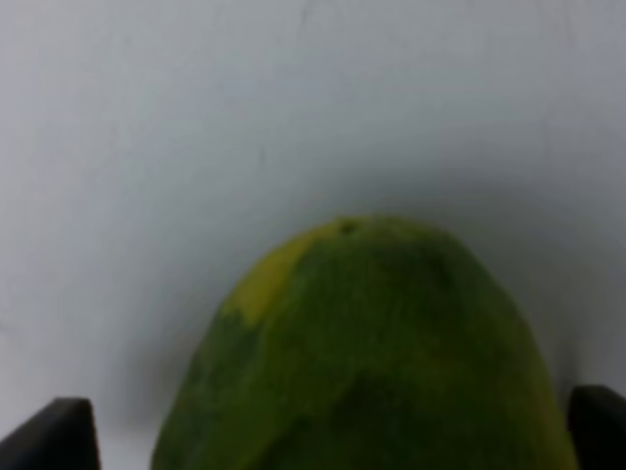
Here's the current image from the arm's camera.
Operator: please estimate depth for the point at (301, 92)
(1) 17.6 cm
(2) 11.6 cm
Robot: (2)
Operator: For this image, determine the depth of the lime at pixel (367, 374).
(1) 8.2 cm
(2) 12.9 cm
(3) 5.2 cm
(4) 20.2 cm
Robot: (1)
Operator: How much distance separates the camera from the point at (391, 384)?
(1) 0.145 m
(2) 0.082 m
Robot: (2)
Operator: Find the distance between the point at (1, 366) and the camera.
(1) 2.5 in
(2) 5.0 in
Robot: (2)
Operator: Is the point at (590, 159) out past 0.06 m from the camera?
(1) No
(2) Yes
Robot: (2)
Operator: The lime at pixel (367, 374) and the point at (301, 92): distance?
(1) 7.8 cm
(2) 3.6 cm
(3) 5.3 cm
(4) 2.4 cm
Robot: (3)
